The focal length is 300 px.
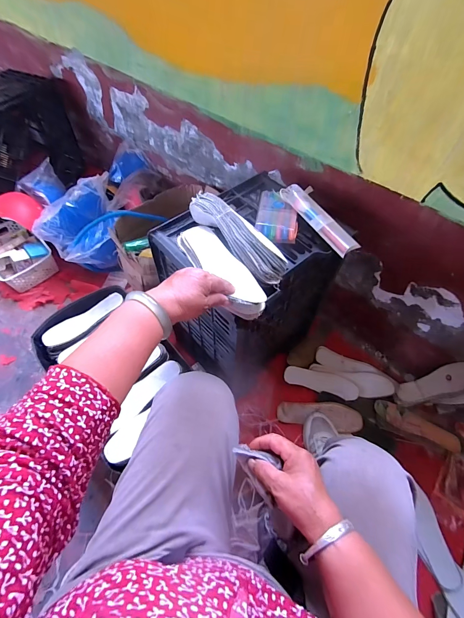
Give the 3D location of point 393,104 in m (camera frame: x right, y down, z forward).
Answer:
(0.296, -0.377, 0.547)

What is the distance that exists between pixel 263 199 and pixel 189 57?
39.90 inches

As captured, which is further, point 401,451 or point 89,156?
point 89,156

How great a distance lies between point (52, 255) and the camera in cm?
108.1

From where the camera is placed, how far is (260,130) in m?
0.765

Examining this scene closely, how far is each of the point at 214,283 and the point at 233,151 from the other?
0.621 meters

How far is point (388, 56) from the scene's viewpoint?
0.507m

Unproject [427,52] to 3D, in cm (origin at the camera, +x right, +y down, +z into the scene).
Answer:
(31.2, -41.0, 47.4)

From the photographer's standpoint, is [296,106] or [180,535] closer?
[180,535]

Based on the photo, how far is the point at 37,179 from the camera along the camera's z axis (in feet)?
3.580

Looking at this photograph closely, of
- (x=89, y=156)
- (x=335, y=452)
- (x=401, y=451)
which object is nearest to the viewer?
(x=335, y=452)

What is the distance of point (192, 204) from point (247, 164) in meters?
0.380

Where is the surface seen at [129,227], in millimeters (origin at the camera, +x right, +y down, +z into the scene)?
(-338, -272, 976)

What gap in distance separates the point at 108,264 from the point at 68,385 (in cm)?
82.6

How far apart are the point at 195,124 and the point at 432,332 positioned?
2.948ft

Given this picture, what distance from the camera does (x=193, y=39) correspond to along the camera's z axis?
1166 millimetres

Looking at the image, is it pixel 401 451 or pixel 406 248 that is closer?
pixel 406 248

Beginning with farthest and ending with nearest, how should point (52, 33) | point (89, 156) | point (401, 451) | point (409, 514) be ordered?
point (89, 156) > point (52, 33) > point (401, 451) > point (409, 514)

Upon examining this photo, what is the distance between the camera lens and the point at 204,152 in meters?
0.942

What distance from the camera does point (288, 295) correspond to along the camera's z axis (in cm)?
63.7

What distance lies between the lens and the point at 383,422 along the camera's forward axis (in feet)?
2.784

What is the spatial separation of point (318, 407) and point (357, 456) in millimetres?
490

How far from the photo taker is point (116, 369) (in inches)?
13.30
